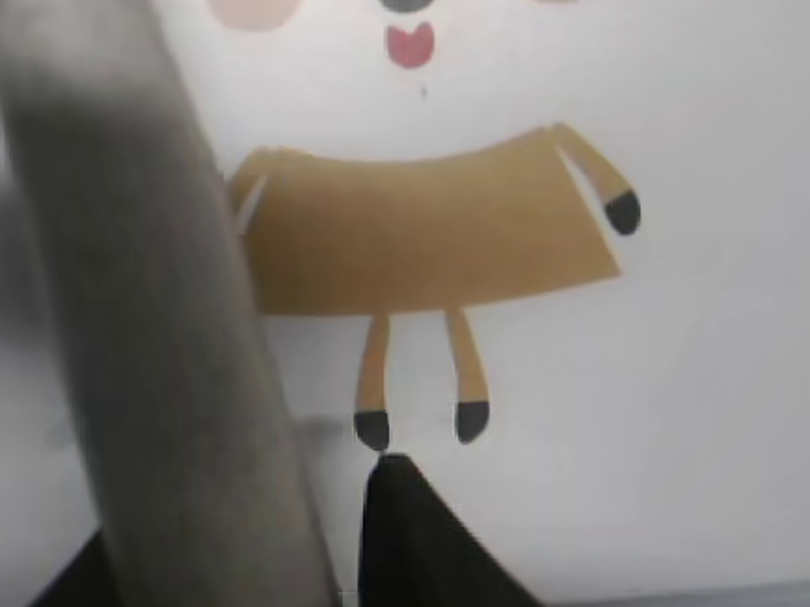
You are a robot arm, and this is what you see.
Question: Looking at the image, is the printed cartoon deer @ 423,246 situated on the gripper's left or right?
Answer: Looks like right.

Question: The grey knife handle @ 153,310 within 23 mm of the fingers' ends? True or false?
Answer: False.

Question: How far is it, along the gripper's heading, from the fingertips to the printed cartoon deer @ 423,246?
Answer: That'd be 0.031 m.

